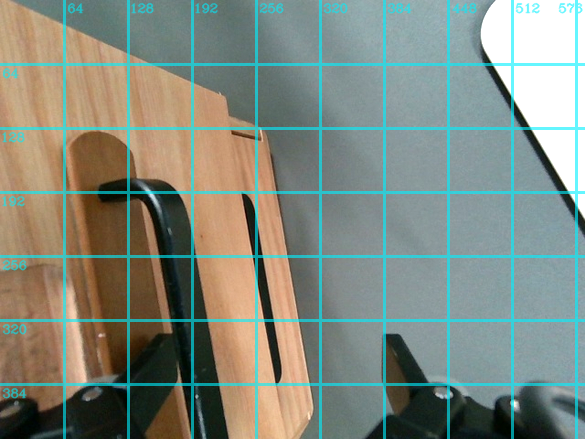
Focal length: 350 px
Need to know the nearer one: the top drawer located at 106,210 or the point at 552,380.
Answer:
The top drawer located at 106,210.
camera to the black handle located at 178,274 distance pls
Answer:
130 mm.
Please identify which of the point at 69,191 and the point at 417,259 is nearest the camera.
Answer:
The point at 69,191.
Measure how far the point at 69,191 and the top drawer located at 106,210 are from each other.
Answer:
15 mm.
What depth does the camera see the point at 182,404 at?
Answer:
149 mm.
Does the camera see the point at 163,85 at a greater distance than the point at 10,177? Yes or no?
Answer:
Yes.
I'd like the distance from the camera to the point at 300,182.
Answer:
398 mm.
